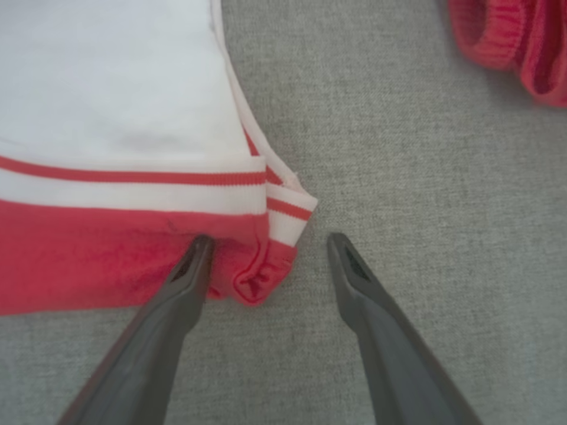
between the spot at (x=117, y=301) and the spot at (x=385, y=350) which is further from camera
The spot at (x=117, y=301)

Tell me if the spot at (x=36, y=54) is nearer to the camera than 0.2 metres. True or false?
True

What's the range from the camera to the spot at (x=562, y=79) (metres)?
0.094 metres

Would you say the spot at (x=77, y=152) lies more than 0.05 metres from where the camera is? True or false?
True

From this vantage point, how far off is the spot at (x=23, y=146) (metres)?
0.096 metres

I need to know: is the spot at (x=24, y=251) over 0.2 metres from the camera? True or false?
False

